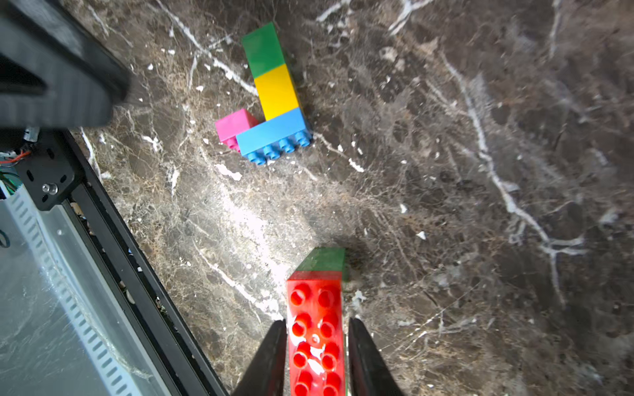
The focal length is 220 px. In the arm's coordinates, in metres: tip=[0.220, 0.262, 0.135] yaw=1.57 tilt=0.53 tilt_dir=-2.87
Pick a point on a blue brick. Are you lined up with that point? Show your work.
Blue brick: at (271, 138)
Where the gripper would land: (322, 306)
Error right in the picture ≈ -0.054 m
Error up in the picture ≈ 0.109 m
Picture right, in the arm's axes = (cos(yaw), sin(yaw)) = (cos(1.57), sin(1.57)) = (0.001, 1.000)
Picture up, in the arm's axes = (-sin(yaw), cos(yaw)) = (-1.000, 0.001)
Move = error right × picture right + error up × picture up = -0.054 × (0.001, 1.000) + 0.109 × (-1.000, 0.001) = (-0.109, -0.054) m
Target = tip + move = (0.220, 0.262) + (-0.109, -0.054) = (0.111, 0.208) m
Distance to move = √((-0.109)² + (-0.054)²) = 0.122 m
Lined up (within 0.02 m)? 0.122 ≥ 0.02, so no
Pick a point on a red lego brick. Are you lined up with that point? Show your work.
Red lego brick: at (313, 287)
Where the gripper would land: (322, 306)
Error right in the picture ≈ -0.005 m
Error up in the picture ≈ 0.009 m
Picture right, in the arm's axes = (cos(yaw), sin(yaw)) = (cos(1.57), sin(1.57)) = (0.001, 1.000)
Picture up, in the arm's axes = (-sin(yaw), cos(yaw)) = (-1.000, 0.001)
Move = error right × picture right + error up × picture up = -0.005 × (0.001, 1.000) + 0.009 × (-1.000, 0.001) = (-0.009, -0.005) m
Target = tip + move = (0.220, 0.262) + (-0.009, -0.005) = (0.211, 0.257) m
Distance to move = √((-0.009)² + (-0.005)²) = 0.010 m
Lined up (within 0.02 m)? 0.010 < 0.02, so yes
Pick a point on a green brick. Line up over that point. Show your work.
Green brick: at (261, 43)
Where the gripper would land: (322, 306)
Error right in the picture ≈ -0.064 m
Error up in the picture ≈ 0.189 m
Picture right, in the arm's axes = (cos(yaw), sin(yaw)) = (cos(1.57), sin(1.57)) = (0.001, 1.000)
Picture up, in the arm's axes = (-sin(yaw), cos(yaw)) = (-1.000, 0.001)
Move = error right × picture right + error up × picture up = -0.064 × (0.001, 1.000) + 0.189 × (-1.000, 0.001) = (-0.189, -0.064) m
Target = tip + move = (0.220, 0.262) + (-0.189, -0.064) = (0.031, 0.198) m
Distance to move = √((-0.189)² + (-0.064)²) = 0.200 m
Lined up before the move (within 0.02 m)? 0.200 ≥ 0.02, so no
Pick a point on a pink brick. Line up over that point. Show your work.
Pink brick: at (238, 121)
Where the gripper would land: (322, 306)
Error right in the picture ≈ -0.086 m
Error up in the picture ≈ 0.125 m
Picture right, in the arm's axes = (cos(yaw), sin(yaw)) = (cos(1.57), sin(1.57)) = (0.001, 1.000)
Picture up, in the arm's axes = (-sin(yaw), cos(yaw)) = (-1.000, 0.001)
Move = error right × picture right + error up × picture up = -0.086 × (0.001, 1.000) + 0.125 × (-1.000, 0.001) = (-0.125, -0.086) m
Target = tip + move = (0.220, 0.262) + (-0.125, -0.086) = (0.095, 0.176) m
Distance to move = √((-0.125)² + (-0.086)²) = 0.152 m
Lined up before the move (within 0.02 m)? 0.152 ≥ 0.02, so no
